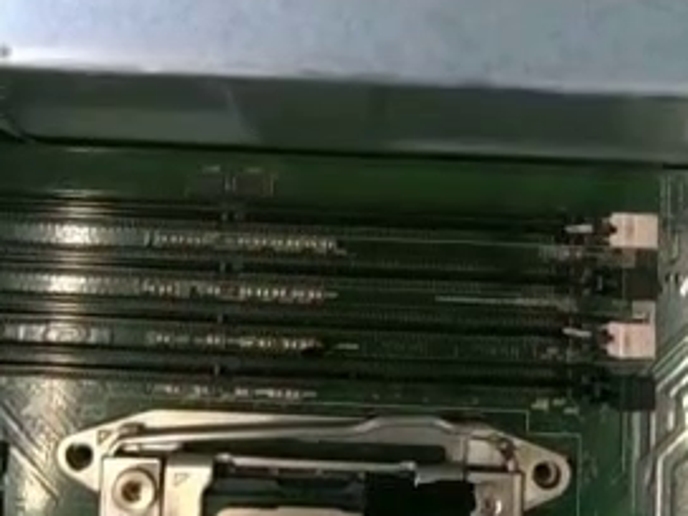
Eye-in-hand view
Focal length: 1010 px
nearest pick (point <550, 433>, point <400, 499>):
Point <400, 499>.
more distant of point <345, 332> / point <87, 46>:
Point <345, 332>.
range to point <8, 110>:
7 inches.
point <550, 433> / point <400, 499> distance:
3 inches.
camera-to-point <256, 309> distance:
8 inches.
